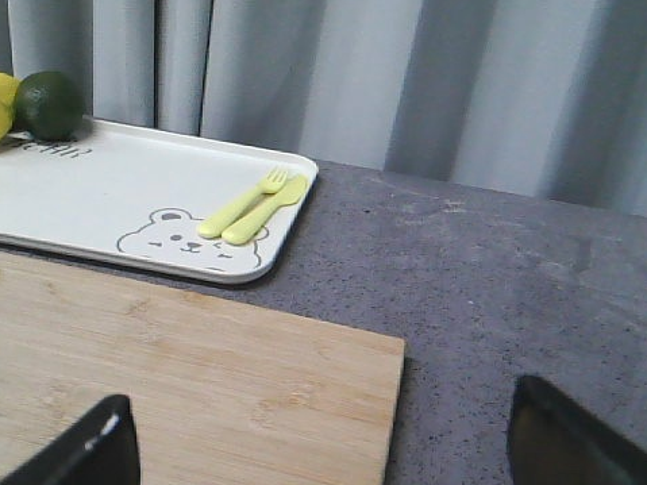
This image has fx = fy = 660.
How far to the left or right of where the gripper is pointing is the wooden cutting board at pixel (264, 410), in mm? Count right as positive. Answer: -33
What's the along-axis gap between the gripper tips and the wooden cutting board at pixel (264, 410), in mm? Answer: 208
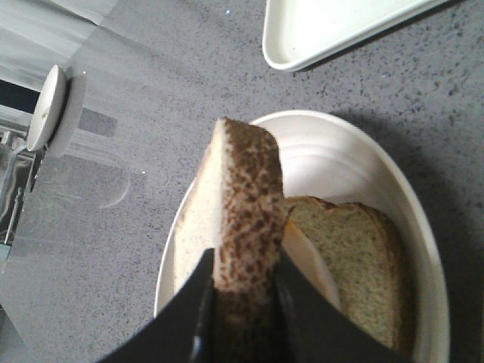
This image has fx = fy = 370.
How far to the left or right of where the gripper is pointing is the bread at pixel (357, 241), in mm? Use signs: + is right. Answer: +47
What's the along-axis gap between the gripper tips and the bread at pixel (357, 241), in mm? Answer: 41
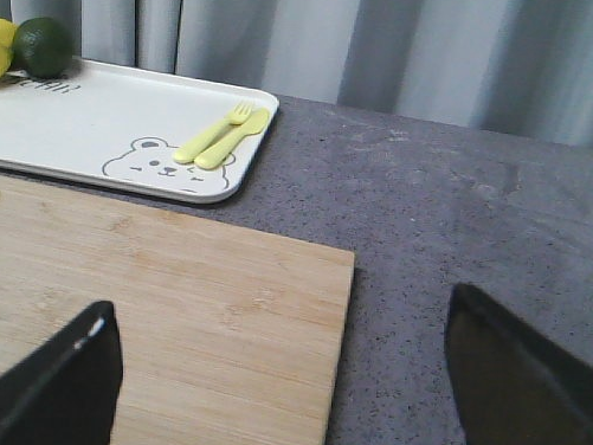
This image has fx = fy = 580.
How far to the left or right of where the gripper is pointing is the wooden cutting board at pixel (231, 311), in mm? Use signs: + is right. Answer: -33
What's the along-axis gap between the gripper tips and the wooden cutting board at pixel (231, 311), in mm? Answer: 210
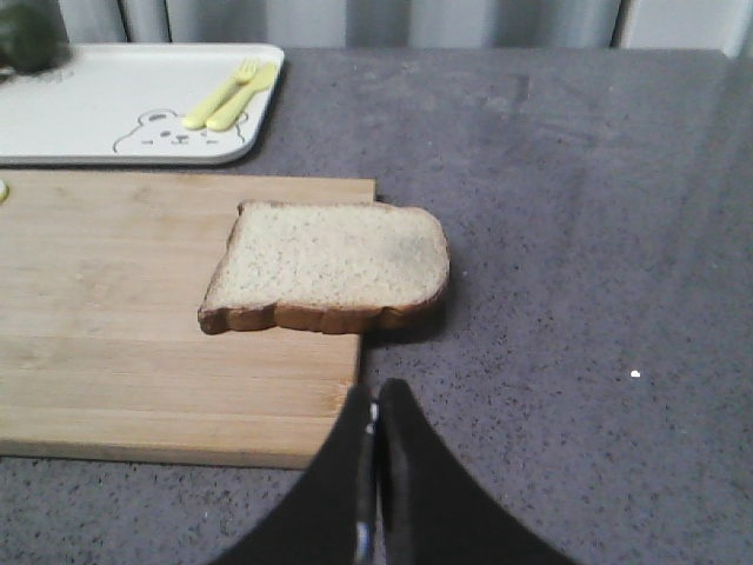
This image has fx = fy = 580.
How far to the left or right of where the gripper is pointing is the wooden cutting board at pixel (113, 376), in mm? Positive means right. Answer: -138
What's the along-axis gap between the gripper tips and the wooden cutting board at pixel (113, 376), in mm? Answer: 163
